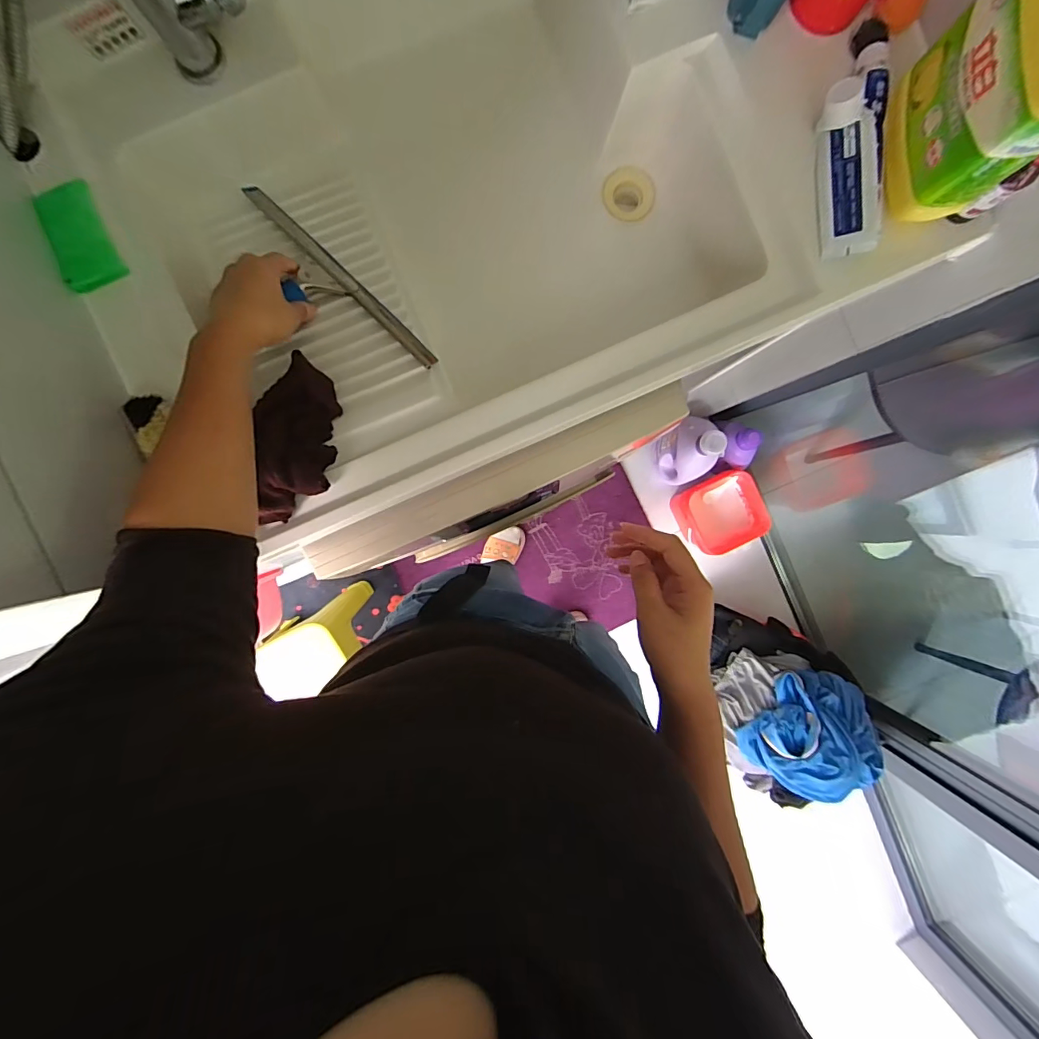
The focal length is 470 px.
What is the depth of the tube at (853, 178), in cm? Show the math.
Edge pixels: (845, 77), (852, 255)
Actual span: about 18.5 cm
Span in pixels = sqrt((852 - 845)^2 + (255 - 77)^2) = 178 px
Depth = focal length * actual span / span in pixels = 470 * 18.5 / 178 = 48.8 cm
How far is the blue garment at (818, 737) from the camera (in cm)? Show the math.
Edge pixels: (735, 738), (879, 738)
Actual span: about 37.9 cm
Span in pixels = 879 - 735 = 144 px
Depth = focal length * actual span / span in pixels = 470 * 37.9 / 144 = 123.7 cm
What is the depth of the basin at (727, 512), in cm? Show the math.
Edge pixels: (681, 532), (762, 495)
Actual span: about 26.9 cm
Span in pixels = sqrt((762 - 681)^2 + (532 - 495)^2) = 89 px
Depth = focal length * actual span / span in pixels = 470 * 26.9 / 89 = 142.1 cm
